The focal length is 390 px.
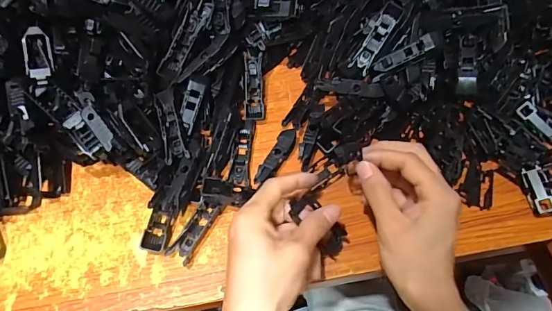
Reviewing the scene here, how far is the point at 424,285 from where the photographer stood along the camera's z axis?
0.26m

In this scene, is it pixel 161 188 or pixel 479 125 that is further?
pixel 479 125

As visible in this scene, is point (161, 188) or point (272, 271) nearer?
point (272, 271)

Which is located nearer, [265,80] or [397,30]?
[397,30]

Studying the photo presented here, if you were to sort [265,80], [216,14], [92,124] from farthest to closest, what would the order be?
[265,80]
[216,14]
[92,124]

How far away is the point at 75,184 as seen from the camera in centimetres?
35.1

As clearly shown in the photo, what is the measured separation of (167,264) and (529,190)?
1.035ft

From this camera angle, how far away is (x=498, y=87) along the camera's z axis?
1.142 feet

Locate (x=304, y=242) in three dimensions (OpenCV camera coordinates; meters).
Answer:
(0.020, 0.060, 0.268)

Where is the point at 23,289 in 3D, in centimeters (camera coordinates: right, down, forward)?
(-19.9, 10.5, 30.6)

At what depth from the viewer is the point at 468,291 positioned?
0.78 meters

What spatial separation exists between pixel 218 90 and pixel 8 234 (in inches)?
8.50

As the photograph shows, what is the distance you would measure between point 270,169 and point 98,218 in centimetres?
15.4

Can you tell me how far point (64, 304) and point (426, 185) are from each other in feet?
0.94

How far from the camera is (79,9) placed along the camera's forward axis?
33.0 cm

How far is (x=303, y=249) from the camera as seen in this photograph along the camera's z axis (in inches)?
10.43

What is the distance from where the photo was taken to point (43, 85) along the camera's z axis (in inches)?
12.50

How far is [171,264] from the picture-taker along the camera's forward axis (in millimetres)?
318

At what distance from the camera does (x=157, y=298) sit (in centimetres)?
30.5

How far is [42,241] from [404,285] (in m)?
0.29

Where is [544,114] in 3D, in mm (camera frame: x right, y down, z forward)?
(246, -38, 358)

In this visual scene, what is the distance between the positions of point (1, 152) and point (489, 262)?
88.2 centimetres

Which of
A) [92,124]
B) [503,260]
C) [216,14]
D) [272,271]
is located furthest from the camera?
[503,260]
